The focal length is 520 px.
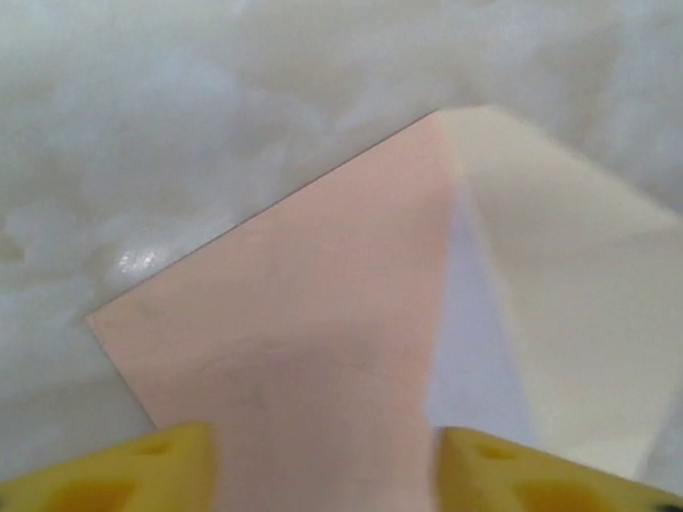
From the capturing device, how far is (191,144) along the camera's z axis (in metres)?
0.12

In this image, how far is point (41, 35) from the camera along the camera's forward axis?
0.11m

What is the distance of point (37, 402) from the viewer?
10.7cm

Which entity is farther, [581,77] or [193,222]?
[581,77]

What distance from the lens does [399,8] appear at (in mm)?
152

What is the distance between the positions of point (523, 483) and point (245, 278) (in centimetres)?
8.0

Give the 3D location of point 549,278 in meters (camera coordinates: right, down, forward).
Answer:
(0.073, 0.008, 0.186)

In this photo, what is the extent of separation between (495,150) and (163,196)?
107 mm

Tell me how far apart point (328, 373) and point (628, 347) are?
137 mm

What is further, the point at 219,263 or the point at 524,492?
the point at 219,263

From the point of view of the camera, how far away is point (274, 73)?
0.13 metres

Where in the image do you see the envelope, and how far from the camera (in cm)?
(303, 323), 13.7 cm

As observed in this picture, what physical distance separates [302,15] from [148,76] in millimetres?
45

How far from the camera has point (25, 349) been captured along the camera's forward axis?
10.6cm

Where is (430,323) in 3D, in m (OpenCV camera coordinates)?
(0.027, 0.020, 0.157)

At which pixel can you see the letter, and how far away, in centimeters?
(474, 361), 16.6 centimeters

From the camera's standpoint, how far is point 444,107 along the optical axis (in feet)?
0.53

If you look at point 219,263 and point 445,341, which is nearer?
point 219,263

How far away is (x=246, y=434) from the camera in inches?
5.11
